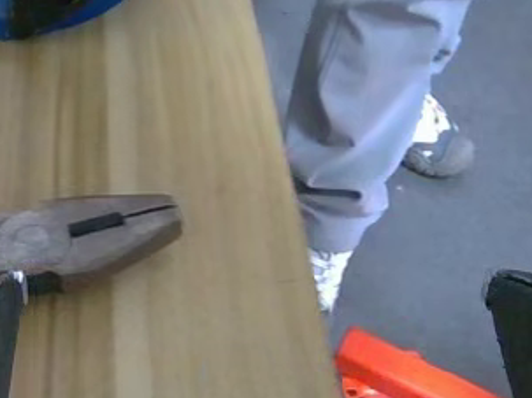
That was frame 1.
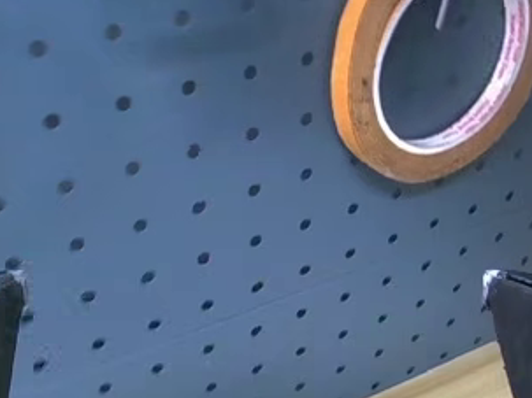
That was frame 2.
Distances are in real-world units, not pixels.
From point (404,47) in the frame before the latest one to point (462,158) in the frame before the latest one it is 42 centimetres.
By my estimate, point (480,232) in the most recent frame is 35 centimetres from the camera.
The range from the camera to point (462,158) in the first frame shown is 112 centimetres.
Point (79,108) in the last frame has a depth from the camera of 22 centimetres.
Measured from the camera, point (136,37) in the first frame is 24 centimetres away.
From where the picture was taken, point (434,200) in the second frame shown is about 32 centimetres away.
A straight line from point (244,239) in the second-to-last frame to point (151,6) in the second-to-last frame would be 11 centimetres long.
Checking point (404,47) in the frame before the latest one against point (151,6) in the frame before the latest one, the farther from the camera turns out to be point (404,47) in the frame before the latest one.
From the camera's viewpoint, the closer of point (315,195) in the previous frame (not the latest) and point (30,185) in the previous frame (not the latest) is point (30,185) in the previous frame (not the latest).
